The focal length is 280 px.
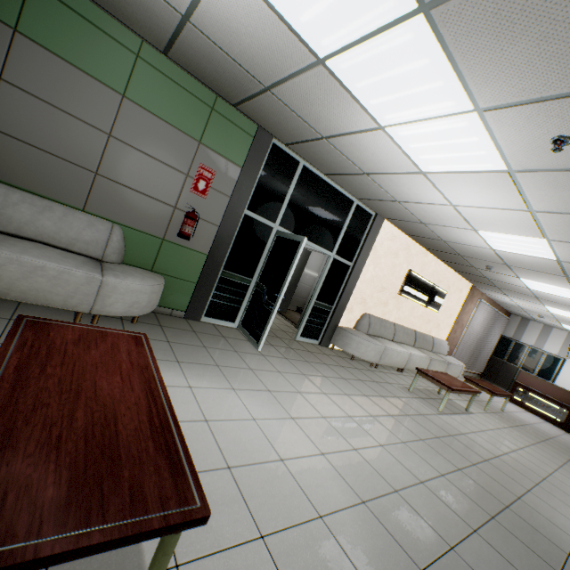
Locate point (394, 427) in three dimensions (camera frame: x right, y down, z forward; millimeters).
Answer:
(1496, 1944, 3875)

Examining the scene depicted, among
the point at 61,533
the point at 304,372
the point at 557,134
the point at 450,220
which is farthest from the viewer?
the point at 450,220

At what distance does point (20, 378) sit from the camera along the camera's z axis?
4.38 feet

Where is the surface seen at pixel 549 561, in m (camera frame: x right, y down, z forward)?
(2.30, 2.40, 2.47)

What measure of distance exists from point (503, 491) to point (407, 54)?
4666mm

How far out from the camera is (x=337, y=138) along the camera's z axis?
3820 millimetres

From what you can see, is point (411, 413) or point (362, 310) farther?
point (362, 310)

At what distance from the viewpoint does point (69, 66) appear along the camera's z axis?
3.16 metres

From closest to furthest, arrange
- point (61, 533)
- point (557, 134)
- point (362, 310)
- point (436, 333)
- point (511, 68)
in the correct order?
point (61, 533)
point (511, 68)
point (557, 134)
point (362, 310)
point (436, 333)

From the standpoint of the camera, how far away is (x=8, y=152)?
3.10 metres

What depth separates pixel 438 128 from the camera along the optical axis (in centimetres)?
280

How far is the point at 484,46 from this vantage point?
6.07ft

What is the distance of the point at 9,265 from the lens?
267 cm

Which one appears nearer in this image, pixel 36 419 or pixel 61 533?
pixel 61 533

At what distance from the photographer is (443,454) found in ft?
12.1

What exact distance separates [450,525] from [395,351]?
468 cm

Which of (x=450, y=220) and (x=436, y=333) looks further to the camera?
(x=436, y=333)

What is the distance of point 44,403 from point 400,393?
5677mm

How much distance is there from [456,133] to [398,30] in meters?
1.20

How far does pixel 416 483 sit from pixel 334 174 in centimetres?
463

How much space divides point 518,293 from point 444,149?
7653mm

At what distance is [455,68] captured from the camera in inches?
82.7

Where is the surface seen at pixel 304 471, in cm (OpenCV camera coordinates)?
(16, 152, 231)
